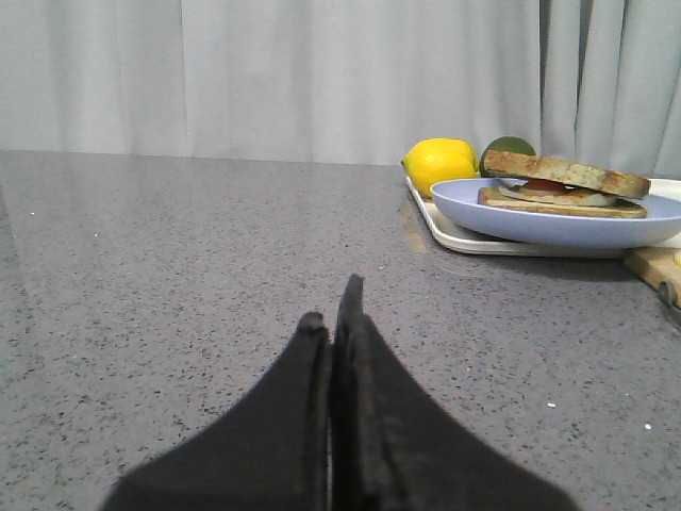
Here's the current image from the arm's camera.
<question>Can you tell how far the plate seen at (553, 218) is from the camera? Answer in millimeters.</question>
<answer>The depth is 394 millimetres.</answer>
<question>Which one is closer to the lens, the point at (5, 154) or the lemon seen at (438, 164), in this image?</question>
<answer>The closer one is the lemon seen at (438, 164).</answer>
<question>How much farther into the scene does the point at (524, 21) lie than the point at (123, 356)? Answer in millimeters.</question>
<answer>Approximately 425 millimetres.</answer>
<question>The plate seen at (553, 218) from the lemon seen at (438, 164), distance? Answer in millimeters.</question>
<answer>Estimated: 208 millimetres.</answer>
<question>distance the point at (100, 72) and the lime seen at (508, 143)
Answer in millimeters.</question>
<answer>Just about 553 millimetres.</answer>
